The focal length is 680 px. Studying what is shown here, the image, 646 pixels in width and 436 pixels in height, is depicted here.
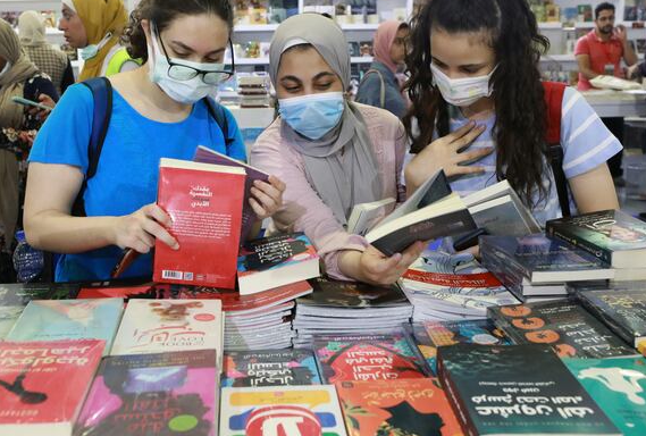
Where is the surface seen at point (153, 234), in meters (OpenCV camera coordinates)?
(-0.37, 0.04, 1.48)

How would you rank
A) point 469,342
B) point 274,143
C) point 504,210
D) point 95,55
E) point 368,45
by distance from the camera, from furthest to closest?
point 368,45, point 95,55, point 274,143, point 504,210, point 469,342

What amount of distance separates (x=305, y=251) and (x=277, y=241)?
0.47 feet

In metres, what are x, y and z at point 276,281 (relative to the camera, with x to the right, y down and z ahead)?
(-0.10, 0.14, 1.51)

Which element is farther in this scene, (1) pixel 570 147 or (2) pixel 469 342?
(1) pixel 570 147

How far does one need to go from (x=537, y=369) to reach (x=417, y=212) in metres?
0.43

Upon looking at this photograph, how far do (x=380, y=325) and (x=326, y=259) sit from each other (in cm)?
33

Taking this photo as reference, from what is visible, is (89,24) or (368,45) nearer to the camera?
(89,24)

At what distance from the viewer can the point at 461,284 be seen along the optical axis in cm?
161

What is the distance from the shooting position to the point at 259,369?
48.0 inches

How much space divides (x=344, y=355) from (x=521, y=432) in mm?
444

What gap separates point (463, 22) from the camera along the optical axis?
5.91 feet

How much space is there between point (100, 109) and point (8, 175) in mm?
2354

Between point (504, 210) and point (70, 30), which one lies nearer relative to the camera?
point (504, 210)

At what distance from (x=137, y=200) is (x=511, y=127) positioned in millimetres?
1047

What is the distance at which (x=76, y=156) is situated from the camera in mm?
1740

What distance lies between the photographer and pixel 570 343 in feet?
4.10

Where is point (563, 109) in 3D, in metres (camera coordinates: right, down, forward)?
(0.68, -0.31, 1.89)

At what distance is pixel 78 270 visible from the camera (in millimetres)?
1924

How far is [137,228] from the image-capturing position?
4.93ft

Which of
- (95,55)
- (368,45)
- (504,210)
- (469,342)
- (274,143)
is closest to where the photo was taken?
(469,342)

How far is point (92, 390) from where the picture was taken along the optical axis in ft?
3.35

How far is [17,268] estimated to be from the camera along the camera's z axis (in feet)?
7.55
